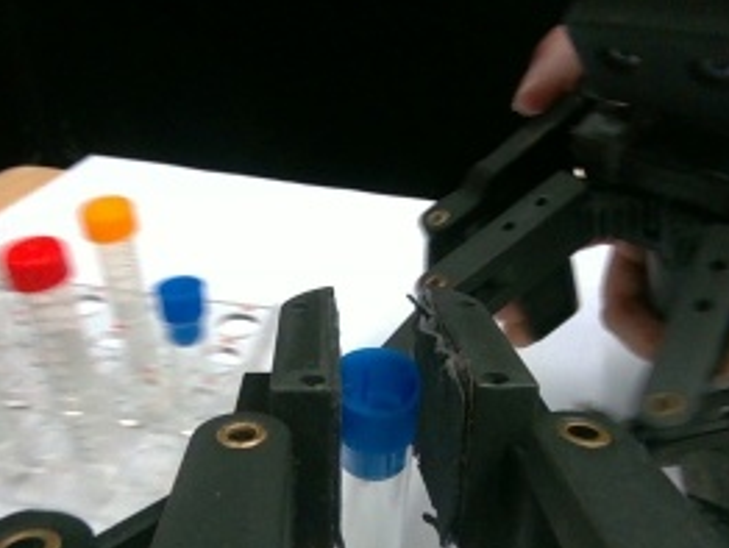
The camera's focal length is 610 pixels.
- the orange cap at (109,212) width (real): 0.7 in
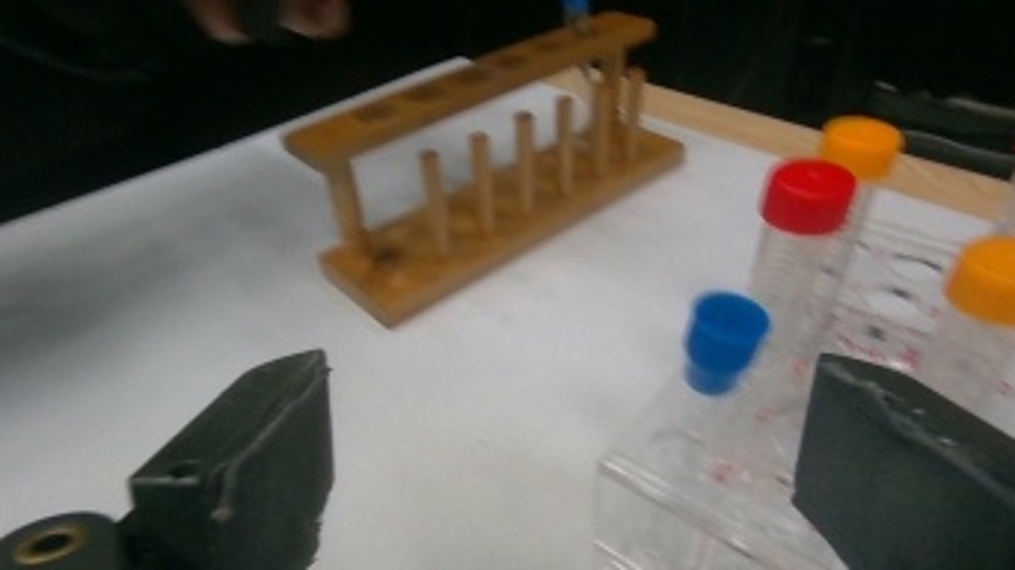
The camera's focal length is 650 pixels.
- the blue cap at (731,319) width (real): 0.5 in
